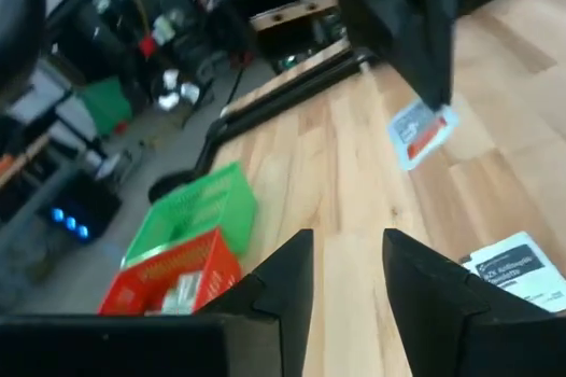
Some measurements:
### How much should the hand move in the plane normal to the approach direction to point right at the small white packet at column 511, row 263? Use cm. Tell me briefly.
Shift 12 cm to the right and 7 cm down.

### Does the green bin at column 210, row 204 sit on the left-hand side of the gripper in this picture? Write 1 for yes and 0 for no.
1

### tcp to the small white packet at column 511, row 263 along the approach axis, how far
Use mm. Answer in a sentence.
Counting only the direction the gripper points, the small white packet at column 511, row 263 is ahead of the jaw tips by 102 mm.

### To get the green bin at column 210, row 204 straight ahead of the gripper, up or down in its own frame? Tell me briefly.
Shift down.

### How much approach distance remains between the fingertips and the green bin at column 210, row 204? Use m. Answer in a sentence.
Only counting the approach direction, the green bin at column 210, row 204 is forward of the fingertip plane by 0.34 m.

